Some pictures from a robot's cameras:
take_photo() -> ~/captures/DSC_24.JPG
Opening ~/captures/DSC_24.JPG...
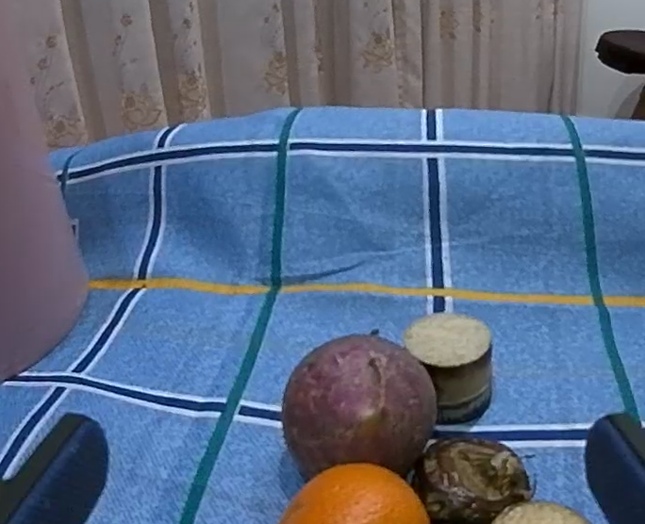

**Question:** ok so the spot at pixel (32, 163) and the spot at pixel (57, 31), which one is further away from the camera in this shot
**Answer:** the spot at pixel (57, 31)

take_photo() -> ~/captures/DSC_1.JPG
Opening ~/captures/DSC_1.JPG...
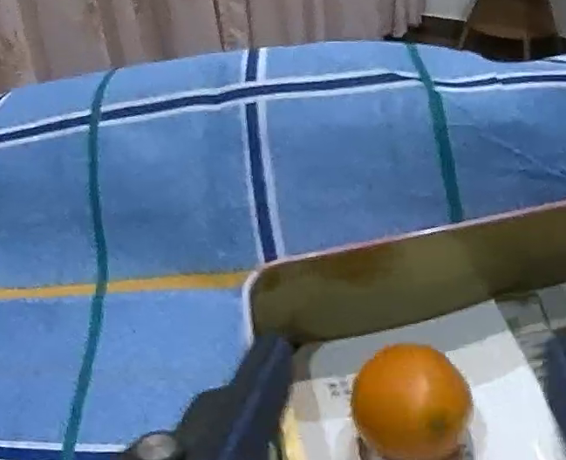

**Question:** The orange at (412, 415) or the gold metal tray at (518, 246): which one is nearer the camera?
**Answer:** the orange

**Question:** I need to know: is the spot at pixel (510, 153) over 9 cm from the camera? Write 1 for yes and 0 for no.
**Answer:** 1

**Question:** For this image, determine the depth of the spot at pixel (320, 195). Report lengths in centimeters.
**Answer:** 21.5 cm

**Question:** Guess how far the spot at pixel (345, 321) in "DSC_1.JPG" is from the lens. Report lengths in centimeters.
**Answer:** 18.1 cm

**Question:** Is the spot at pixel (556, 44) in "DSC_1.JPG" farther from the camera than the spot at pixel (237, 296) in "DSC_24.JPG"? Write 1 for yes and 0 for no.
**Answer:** 1

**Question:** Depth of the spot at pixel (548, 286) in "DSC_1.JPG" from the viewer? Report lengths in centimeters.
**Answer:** 18.7 cm

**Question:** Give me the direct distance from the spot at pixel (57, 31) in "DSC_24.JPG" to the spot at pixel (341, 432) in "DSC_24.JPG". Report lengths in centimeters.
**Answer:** 83.0 cm

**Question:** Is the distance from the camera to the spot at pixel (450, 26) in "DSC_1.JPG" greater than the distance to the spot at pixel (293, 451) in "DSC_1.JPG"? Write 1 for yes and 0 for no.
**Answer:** 1

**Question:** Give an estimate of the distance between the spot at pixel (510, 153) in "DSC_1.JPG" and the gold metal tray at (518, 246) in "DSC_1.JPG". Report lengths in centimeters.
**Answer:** 5.1 cm

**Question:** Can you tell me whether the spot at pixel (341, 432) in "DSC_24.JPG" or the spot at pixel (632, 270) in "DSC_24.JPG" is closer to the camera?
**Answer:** the spot at pixel (341, 432) in "DSC_24.JPG"

